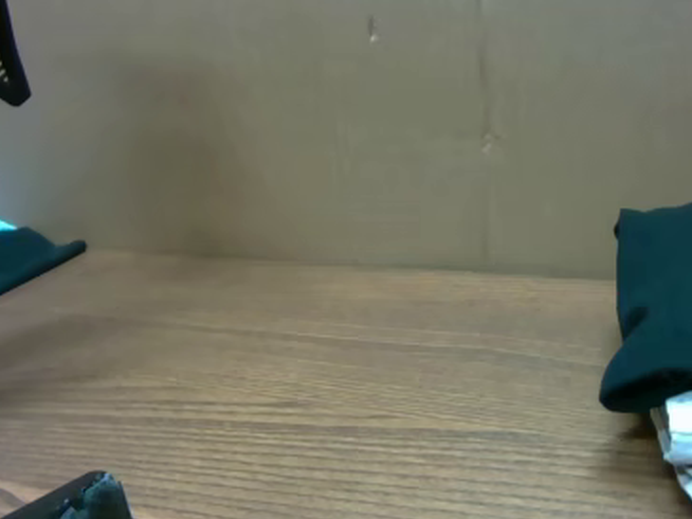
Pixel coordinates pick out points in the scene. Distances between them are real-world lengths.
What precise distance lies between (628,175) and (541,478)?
0.33 metres

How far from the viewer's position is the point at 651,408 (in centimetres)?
32.8

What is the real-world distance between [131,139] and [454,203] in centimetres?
37.2

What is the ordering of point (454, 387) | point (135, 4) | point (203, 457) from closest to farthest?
point (203, 457), point (454, 387), point (135, 4)

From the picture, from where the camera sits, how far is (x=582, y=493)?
33.8cm

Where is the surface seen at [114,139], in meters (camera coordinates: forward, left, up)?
(0.734, 0.259, 0.136)

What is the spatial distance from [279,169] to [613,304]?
1.208 ft

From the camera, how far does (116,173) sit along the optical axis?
755 millimetres

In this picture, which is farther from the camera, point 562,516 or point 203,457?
point 203,457

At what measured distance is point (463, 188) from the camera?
0.61 m

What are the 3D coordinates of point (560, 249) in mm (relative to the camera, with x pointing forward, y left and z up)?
(606, -218, 11)

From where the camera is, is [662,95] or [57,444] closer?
[57,444]

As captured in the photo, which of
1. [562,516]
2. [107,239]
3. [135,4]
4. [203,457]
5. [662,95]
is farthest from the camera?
[107,239]

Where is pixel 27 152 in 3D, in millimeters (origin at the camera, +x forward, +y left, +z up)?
(790, 381, 128)

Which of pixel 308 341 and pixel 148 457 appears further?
pixel 308 341

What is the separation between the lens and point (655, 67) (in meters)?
0.51

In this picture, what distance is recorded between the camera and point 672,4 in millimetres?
484

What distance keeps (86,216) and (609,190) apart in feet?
2.03

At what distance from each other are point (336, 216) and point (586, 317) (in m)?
0.28

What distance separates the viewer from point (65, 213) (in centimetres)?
81.4

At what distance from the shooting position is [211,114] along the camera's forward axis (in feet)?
2.21

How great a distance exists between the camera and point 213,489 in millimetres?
379

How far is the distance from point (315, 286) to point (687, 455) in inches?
16.29
